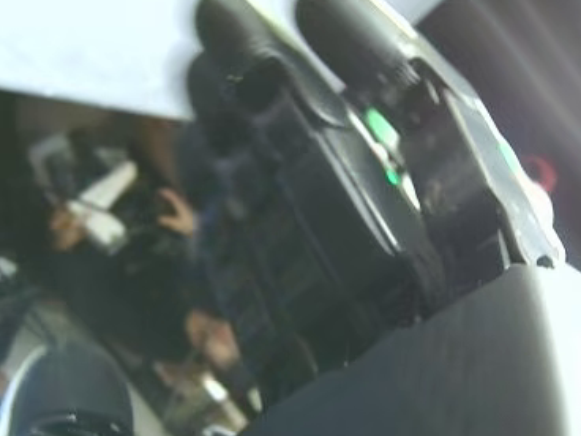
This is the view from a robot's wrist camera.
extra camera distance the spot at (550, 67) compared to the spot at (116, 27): 0.55 m.
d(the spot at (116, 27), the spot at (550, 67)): 0.80 m.
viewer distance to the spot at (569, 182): 0.94 m.
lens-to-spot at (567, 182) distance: 0.94 m.
